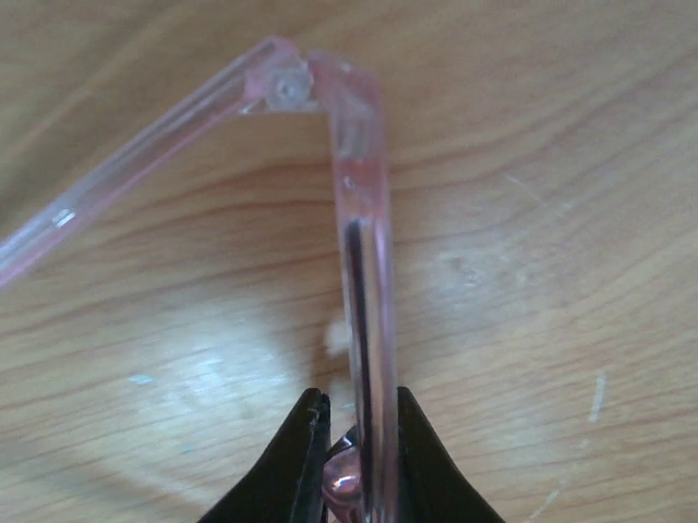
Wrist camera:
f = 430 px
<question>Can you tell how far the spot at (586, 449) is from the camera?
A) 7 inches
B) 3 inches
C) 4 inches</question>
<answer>C)</answer>
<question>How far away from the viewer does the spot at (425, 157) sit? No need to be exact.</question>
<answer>3 inches.</answer>
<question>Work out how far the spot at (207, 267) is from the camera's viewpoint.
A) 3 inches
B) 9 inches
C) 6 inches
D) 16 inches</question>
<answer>A)</answer>
